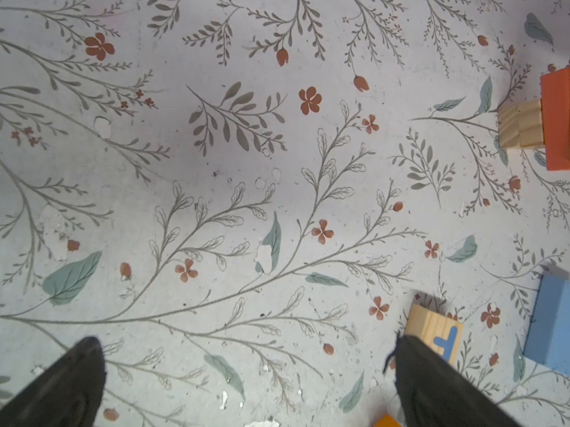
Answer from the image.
Shifting the gripper to the camera's right: is that moving closer to the blue block at pixel x=554, y=336?
Options: no | yes
Answer: yes
If the blue block at pixel x=554, y=336 were pushed directly toward the centre of the photo, which way would it move in the image, left or right?
Options: right | left
Answer: left
